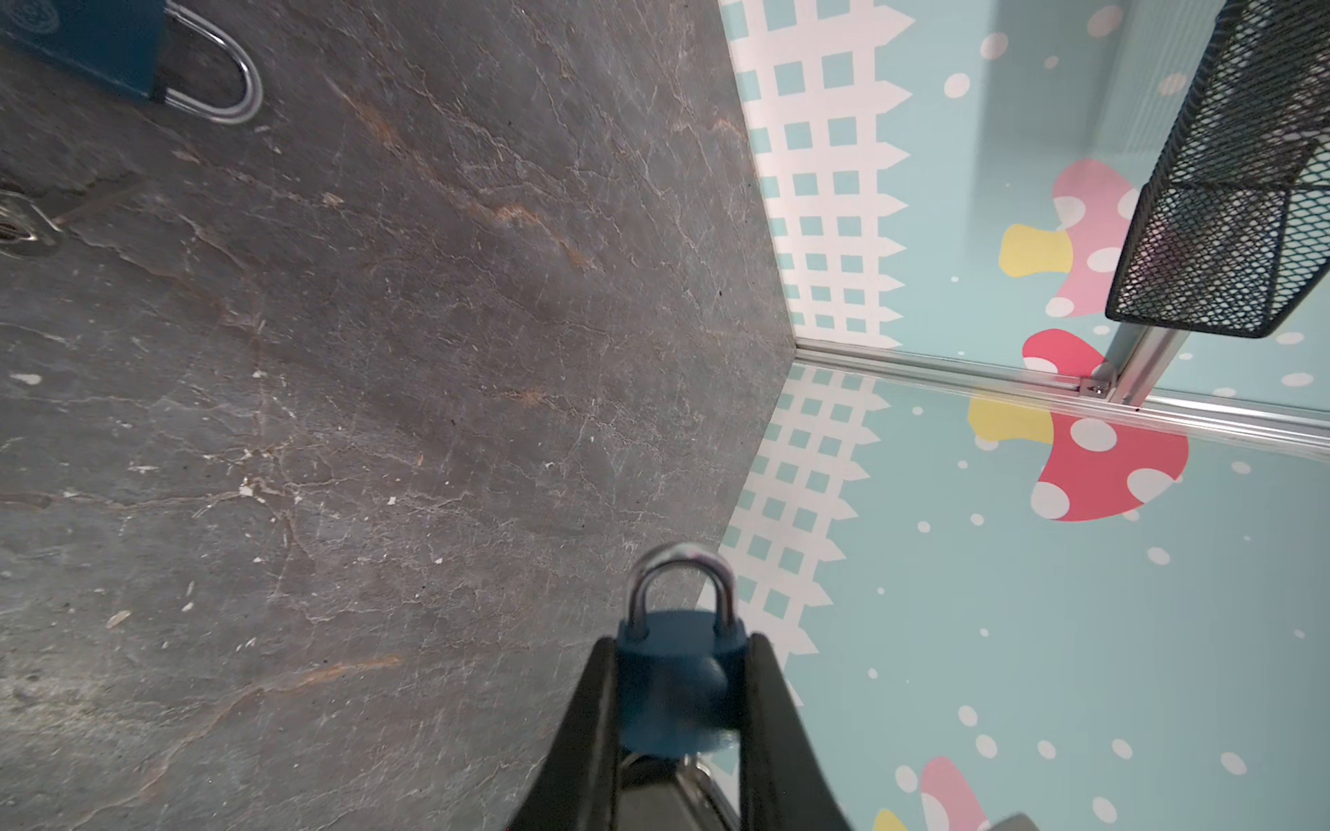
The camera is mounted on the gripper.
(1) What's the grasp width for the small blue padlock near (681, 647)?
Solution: 0.024 metres or so.
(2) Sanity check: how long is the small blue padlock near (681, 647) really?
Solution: Approximately 0.035 metres.
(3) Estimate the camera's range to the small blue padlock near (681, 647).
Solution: About 0.086 metres from the camera.
